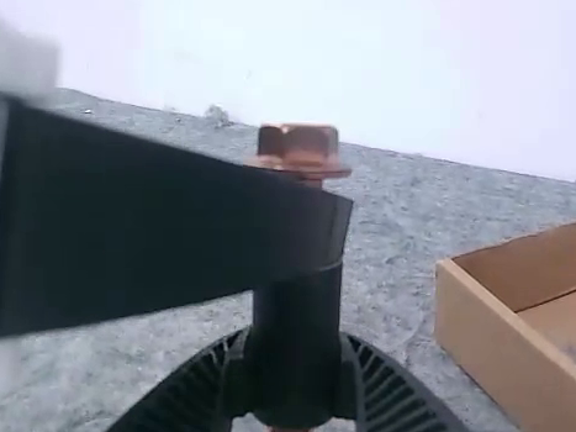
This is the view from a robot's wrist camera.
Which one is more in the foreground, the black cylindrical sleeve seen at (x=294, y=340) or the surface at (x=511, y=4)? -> The black cylindrical sleeve seen at (x=294, y=340) is nearer.
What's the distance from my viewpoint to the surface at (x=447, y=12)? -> 43.3 cm, roughly.
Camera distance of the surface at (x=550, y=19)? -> 40.2 cm from the camera.
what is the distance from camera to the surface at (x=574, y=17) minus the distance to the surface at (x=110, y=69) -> Close to -19.8 cm.
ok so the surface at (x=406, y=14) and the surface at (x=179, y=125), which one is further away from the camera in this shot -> The surface at (x=179, y=125) is further away.
